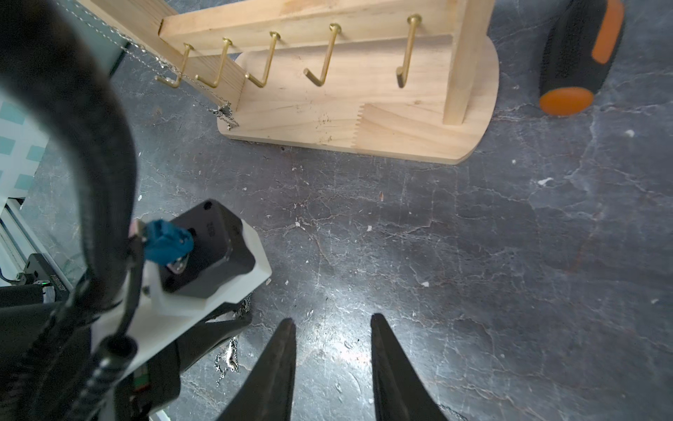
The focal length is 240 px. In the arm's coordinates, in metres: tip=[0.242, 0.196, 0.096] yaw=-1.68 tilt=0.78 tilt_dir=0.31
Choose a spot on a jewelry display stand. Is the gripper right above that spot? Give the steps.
Jewelry display stand: at (364, 120)
Going straight down, the gripper lands at: (376, 305)
Gap right in the picture ≈ -0.001 m
Gap up in the picture ≈ 0.132 m
Picture right, in the arm's axes = (cos(yaw), sin(yaw)) = (cos(-1.68), sin(-1.68)) = (-0.109, -0.994)
Picture up, in the arm's axes = (-sin(yaw), cos(yaw)) = (0.994, -0.109)
Move = gap right × picture right + gap up × picture up = -0.001 × (-0.109, -0.994) + 0.132 × (0.994, -0.109) = (0.131, -0.013) m
Target = tip + move = (0.242, 0.196) + (0.131, -0.013) = (0.373, 0.183) m
Length of the move = √(0.131² + (-0.013)²) = 0.132 m
Lined up (within 0.02 m)? 0.132 ≥ 0.02, so no
